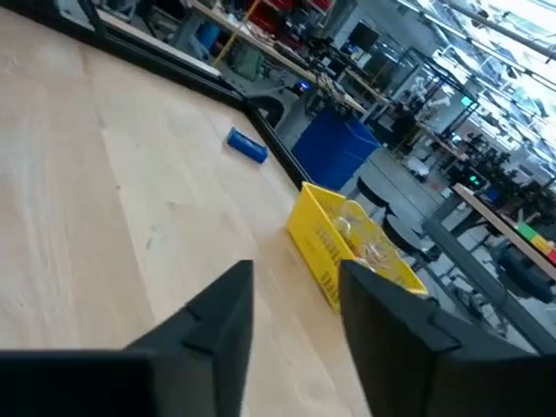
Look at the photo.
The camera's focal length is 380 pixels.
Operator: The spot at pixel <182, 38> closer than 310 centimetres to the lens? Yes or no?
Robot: Yes
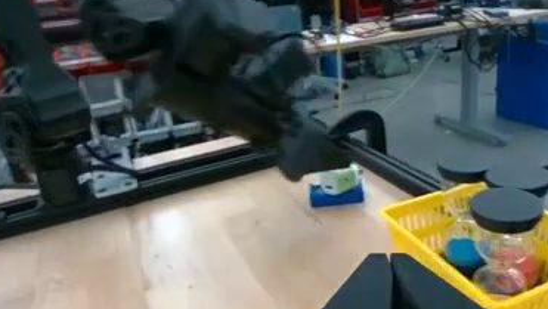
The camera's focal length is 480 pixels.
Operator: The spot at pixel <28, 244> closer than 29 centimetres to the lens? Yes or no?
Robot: No
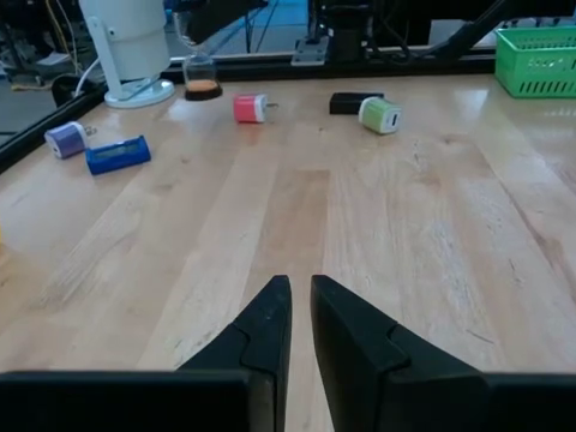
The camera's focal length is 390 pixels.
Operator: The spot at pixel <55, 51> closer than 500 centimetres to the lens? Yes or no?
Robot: Yes
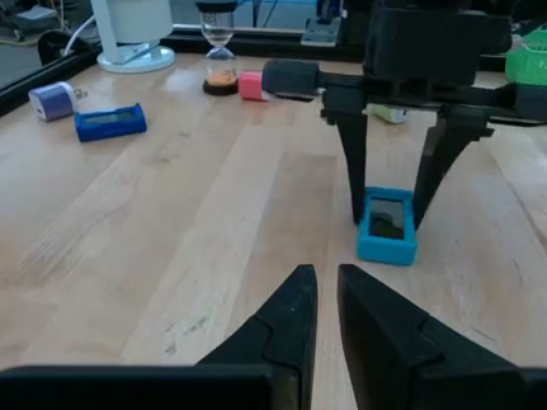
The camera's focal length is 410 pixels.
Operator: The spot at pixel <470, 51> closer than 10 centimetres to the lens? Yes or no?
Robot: No
